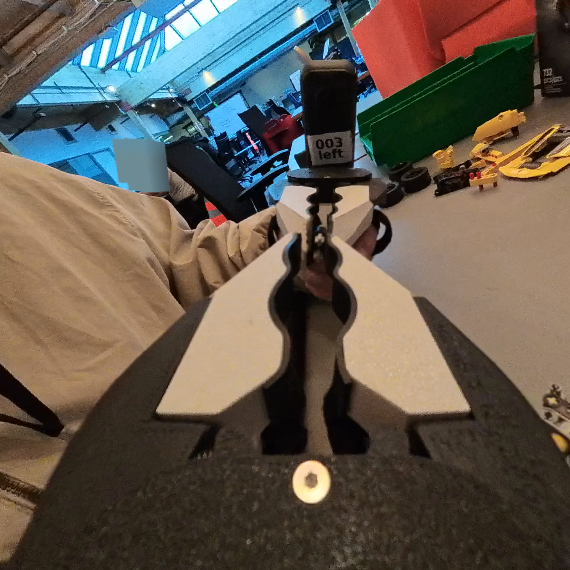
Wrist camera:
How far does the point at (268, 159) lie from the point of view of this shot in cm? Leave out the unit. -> 160.6
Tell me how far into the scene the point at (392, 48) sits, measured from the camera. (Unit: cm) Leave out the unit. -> 70.5
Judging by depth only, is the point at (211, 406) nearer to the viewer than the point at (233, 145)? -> yes
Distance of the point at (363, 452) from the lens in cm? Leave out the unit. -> 20.6
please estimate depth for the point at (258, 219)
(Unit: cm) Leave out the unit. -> 37.6
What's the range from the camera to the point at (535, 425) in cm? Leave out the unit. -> 5.7
